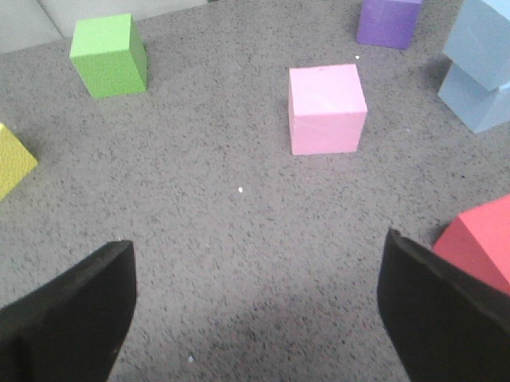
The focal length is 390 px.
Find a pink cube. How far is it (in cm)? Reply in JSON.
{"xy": [327, 99], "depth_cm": 34.1}
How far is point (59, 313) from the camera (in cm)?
7.1
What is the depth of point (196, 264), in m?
0.326
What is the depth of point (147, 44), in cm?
49.3
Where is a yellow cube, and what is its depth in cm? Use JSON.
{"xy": [18, 162], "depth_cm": 37.6}
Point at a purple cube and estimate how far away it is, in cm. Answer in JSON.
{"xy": [386, 20], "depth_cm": 43.4}
